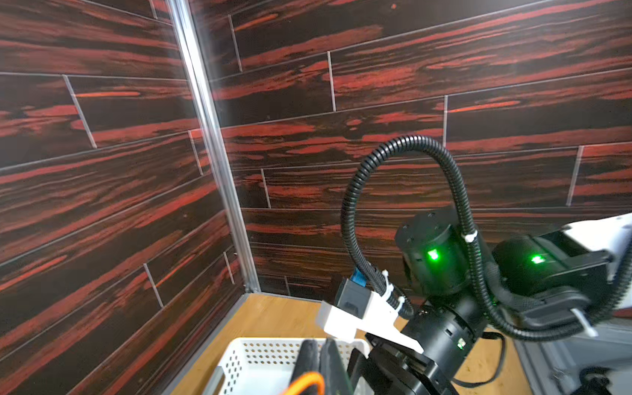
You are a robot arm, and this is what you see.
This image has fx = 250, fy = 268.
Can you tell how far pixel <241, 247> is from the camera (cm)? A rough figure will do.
It's roughly 81 centimeters from the lens.
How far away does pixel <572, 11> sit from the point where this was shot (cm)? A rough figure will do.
Looks like 41 centimeters.
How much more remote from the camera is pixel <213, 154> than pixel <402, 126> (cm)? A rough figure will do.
By about 17 centimeters.
